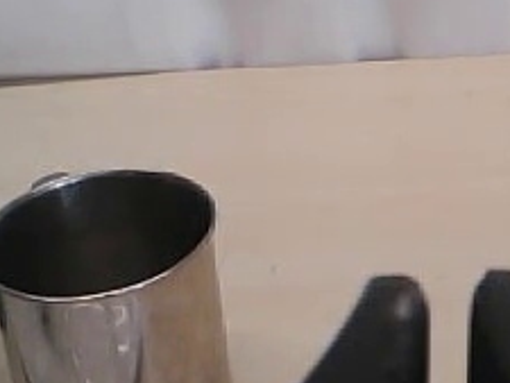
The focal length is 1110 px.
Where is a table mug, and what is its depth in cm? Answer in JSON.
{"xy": [98, 264], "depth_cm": 44.3}
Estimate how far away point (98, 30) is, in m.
0.71
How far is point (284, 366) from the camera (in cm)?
45.6
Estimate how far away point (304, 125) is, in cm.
64.6
